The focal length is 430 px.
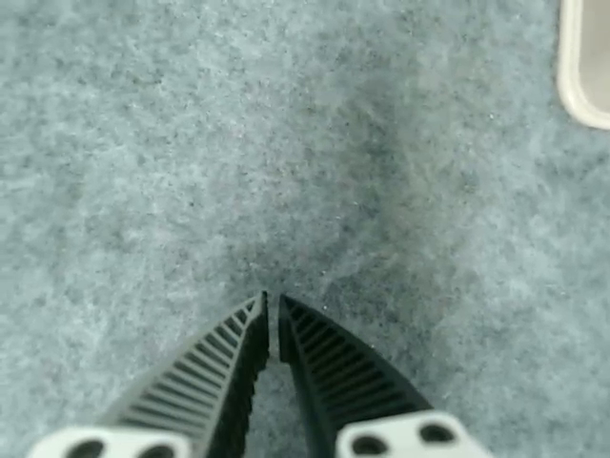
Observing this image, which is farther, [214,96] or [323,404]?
[214,96]

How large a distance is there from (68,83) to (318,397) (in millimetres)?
135

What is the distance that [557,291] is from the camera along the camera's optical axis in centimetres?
17.8

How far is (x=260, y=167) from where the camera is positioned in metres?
0.159

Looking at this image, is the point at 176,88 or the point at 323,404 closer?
the point at 323,404

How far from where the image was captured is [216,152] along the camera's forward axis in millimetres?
157

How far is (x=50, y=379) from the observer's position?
0.468ft

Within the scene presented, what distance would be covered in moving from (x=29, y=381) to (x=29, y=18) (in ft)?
0.405

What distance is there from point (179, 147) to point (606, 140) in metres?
0.179

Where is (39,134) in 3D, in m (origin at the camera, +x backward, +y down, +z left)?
(-0.149, -0.031, 0.087)

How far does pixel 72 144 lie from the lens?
150 millimetres

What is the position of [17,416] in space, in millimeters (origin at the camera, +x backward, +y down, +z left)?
(-140, 63, 90)

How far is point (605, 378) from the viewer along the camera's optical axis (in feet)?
0.584

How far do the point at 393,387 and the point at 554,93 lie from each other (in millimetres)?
154

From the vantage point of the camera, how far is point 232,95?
16.0 centimetres

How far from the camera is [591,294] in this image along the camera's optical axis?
18.0 centimetres

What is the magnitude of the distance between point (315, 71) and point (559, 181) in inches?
4.36

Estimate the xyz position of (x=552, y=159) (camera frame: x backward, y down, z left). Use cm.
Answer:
(-18.1, -2.6, -10.7)

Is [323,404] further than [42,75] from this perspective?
No

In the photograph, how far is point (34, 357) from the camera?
0.143 metres

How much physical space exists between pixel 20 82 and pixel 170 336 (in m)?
0.102
